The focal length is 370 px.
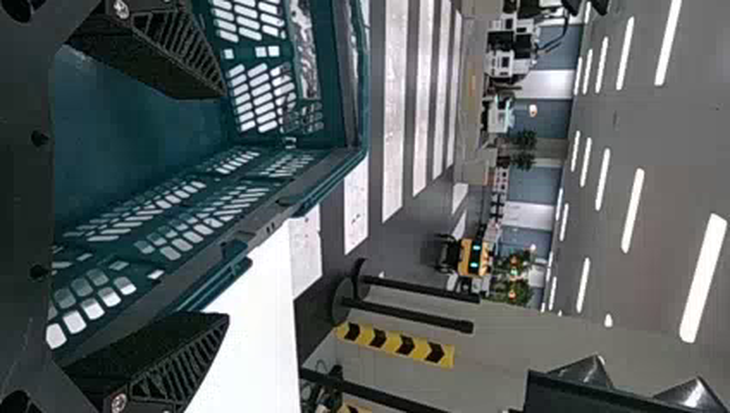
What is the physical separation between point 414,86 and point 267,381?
11.344ft

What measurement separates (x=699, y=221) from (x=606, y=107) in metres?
5.240

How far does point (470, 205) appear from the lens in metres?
9.211

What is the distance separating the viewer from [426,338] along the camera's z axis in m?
2.471

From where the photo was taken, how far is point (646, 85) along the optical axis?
17.977 feet

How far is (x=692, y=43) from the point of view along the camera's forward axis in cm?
412.6

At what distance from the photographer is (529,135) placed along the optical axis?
42.256 feet

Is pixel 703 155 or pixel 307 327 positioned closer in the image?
pixel 307 327

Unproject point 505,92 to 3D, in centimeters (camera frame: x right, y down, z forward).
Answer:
(337.2, -272.1, 895.9)

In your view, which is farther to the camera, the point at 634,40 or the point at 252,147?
the point at 634,40

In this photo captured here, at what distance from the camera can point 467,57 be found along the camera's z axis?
6.191 meters

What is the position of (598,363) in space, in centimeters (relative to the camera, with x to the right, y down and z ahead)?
(99.3, 68.0, 157.6)

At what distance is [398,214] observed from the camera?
143.19 inches

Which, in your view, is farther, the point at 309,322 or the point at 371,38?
the point at 371,38

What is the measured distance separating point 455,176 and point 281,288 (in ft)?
20.188

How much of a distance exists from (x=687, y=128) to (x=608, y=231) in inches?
116.66

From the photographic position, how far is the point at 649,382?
2.075 meters
